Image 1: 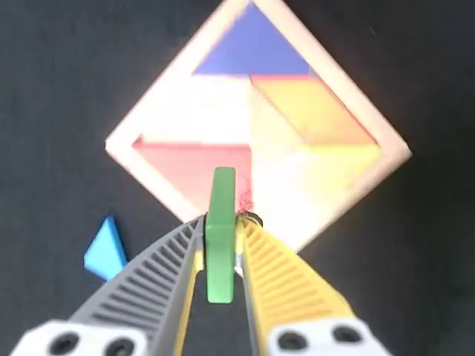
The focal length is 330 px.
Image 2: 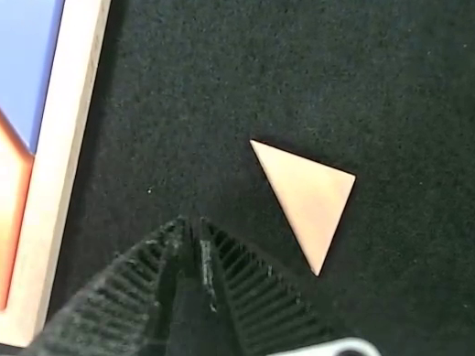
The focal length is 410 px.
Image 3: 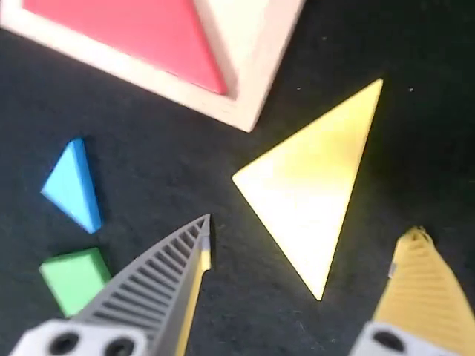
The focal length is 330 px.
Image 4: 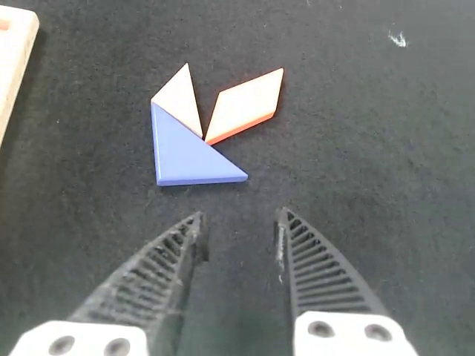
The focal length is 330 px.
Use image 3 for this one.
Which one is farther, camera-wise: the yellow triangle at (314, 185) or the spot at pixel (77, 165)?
It would be the spot at pixel (77, 165).

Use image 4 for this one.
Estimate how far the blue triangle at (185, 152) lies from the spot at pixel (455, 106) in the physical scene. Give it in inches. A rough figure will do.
Straight line: 8 inches.

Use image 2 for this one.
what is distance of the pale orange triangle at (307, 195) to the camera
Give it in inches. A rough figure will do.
Close to 5 inches.

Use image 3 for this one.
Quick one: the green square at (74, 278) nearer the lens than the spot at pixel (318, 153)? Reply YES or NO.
NO

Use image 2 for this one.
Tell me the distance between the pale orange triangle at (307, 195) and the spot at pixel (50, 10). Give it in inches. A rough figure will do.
I get 4 inches.

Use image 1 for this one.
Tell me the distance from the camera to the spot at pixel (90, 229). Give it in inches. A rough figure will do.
Maybe 9 inches.

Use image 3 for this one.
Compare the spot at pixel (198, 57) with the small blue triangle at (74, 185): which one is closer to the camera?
The closer one is the spot at pixel (198, 57).

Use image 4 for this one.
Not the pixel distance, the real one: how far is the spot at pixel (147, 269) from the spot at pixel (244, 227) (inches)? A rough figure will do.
~3 inches

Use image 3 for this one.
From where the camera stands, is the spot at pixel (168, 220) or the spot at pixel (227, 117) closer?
The spot at pixel (227, 117), by the look of it.

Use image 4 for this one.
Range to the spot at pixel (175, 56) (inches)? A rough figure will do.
Roughly 8 inches from the viewpoint.

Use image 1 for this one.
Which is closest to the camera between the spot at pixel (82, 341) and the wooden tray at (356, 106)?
The spot at pixel (82, 341).

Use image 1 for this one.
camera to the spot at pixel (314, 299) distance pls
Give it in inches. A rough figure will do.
I'd say 3 inches.

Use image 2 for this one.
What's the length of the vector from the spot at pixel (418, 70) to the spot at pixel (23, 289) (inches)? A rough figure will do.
roughly 6 inches

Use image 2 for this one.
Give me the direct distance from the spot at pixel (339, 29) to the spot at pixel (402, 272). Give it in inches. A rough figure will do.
Approximately 3 inches.

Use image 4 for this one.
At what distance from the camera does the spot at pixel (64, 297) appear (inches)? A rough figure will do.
Around 6 inches.

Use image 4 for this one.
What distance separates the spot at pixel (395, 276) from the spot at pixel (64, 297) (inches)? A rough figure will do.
Straight line: 6 inches.

